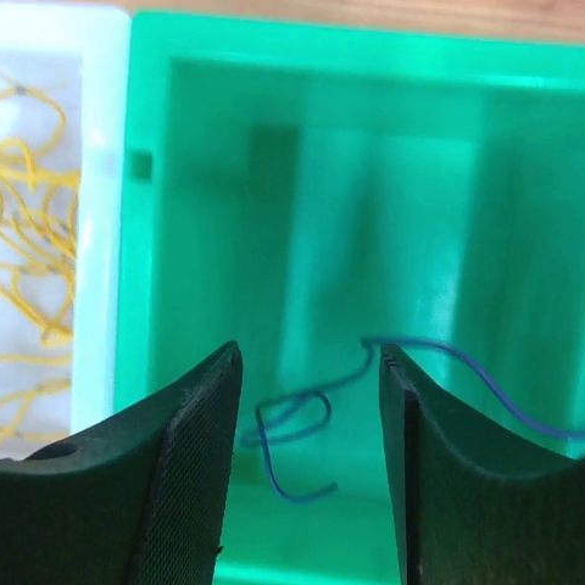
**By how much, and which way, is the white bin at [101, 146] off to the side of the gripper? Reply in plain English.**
Close to 4.8 centimetres to the left.

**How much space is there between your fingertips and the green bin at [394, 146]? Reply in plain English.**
Looks like 8.7 centimetres.

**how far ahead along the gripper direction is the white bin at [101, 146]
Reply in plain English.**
I'd say 2.3 centimetres.

